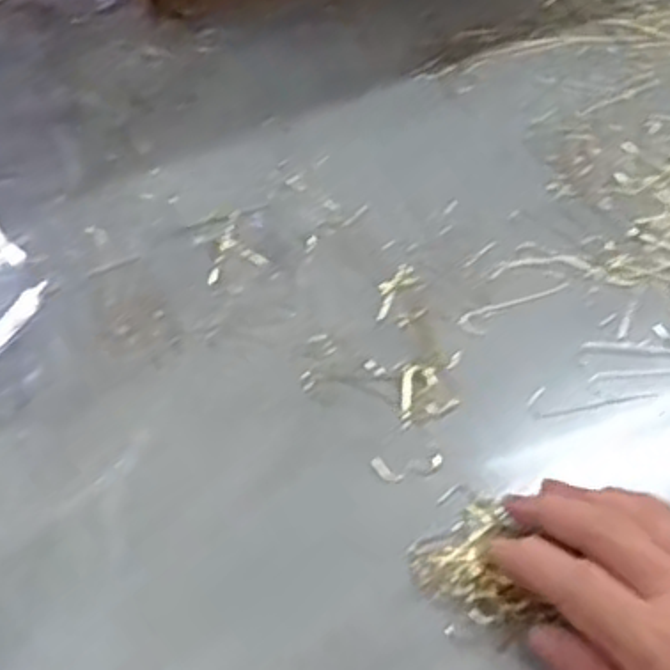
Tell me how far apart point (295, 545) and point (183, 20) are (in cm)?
43.4

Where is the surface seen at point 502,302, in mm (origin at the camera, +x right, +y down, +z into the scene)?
(87, -18, 547)

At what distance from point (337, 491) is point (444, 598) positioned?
66mm

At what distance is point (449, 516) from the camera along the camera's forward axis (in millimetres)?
466

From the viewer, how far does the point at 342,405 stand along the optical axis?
1.656 ft

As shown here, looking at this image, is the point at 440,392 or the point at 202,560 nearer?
the point at 202,560

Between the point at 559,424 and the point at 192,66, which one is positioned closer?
the point at 559,424

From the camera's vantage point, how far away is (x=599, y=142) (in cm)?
63.2

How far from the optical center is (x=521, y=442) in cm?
49.1

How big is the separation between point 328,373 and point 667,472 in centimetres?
16.1

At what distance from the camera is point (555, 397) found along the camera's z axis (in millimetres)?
505

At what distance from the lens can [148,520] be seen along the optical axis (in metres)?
0.472

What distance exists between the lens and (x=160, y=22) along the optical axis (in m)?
0.735

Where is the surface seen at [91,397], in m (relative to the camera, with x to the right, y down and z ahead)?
(-0.119, 0.030, 0.512)

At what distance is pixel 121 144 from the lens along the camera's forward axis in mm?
645

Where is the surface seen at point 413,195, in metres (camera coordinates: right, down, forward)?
(0.045, -0.081, 0.600)

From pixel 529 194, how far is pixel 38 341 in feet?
0.932

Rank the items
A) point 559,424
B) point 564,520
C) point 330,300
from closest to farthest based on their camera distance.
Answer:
point 564,520, point 559,424, point 330,300

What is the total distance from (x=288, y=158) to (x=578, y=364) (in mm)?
224

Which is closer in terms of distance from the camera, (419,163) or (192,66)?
(419,163)

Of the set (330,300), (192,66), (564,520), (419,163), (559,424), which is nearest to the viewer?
(564,520)

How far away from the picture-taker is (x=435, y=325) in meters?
0.537

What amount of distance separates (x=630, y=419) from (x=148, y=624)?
234 millimetres
